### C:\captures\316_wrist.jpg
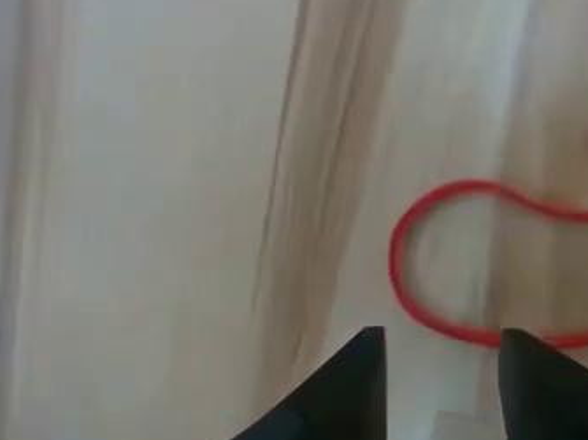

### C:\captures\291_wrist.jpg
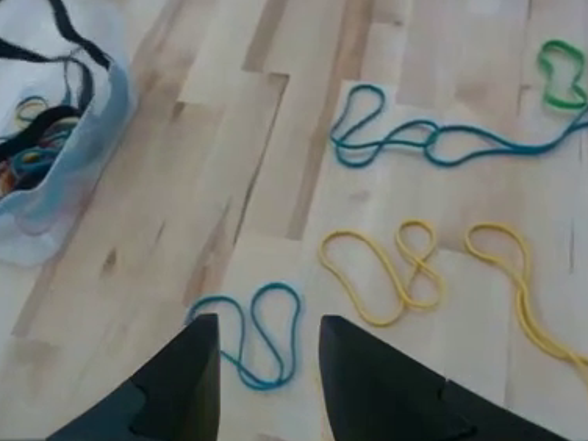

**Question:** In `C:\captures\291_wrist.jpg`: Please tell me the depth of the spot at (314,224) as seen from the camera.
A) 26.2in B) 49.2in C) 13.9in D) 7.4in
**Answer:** C) 13.9in

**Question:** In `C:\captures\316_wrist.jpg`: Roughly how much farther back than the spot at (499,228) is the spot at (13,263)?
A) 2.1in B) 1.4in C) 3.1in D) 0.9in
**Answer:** D) 0.9in

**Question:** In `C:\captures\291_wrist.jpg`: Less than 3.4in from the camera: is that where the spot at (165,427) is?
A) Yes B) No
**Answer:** A) Yes

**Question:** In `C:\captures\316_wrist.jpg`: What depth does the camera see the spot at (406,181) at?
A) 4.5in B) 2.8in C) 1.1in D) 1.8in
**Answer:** A) 4.5in

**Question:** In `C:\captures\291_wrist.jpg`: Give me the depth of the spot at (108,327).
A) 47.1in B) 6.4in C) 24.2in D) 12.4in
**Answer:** D) 12.4in

